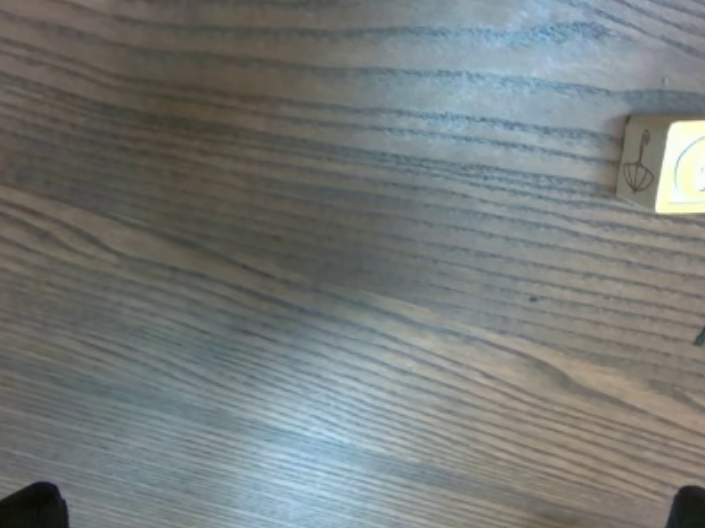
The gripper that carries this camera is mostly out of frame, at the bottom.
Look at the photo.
- How far must the arm move sideways so the gripper is aligned with the block @ [684, 160], in cm? No need to be exact.
- Right by 11 cm
- After going 19 cm forward, am I still short of the block @ [684, 160]?
- No
